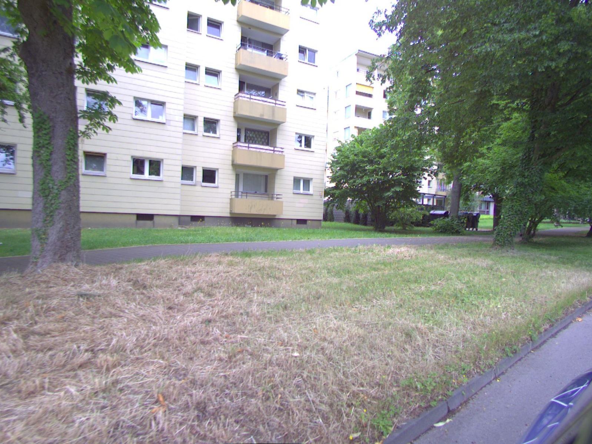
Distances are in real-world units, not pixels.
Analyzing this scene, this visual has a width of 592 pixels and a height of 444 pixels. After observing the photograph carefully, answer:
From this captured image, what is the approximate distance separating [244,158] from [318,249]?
34.6 feet

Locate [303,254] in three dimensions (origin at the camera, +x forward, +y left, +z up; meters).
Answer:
(8.96, -0.16, -0.77)

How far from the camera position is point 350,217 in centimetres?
2981

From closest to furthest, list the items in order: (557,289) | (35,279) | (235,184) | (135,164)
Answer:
(35,279)
(557,289)
(135,164)
(235,184)

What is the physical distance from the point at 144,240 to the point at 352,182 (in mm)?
13292

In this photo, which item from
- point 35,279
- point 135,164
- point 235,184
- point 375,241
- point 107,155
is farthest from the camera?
point 235,184

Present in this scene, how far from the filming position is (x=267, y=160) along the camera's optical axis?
2085 centimetres

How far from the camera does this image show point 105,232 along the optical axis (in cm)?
1362

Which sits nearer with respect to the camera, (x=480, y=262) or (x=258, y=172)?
(x=480, y=262)

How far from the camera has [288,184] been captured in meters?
22.5

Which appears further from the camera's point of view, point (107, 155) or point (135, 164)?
point (135, 164)

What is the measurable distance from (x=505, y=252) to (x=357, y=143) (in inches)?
441

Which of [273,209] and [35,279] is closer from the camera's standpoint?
[35,279]

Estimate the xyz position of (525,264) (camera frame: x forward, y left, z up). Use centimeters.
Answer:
(893, -528, -95)

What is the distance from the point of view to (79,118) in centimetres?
521

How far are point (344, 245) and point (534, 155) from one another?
6.48m

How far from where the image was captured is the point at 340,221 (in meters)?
31.1

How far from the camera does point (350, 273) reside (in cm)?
663

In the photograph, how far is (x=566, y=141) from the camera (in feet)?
34.1

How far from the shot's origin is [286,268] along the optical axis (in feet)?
21.2

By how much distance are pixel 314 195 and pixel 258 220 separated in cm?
426

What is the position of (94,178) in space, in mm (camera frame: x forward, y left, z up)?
(15523, 8876, 1864)

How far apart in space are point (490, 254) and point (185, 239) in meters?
9.05
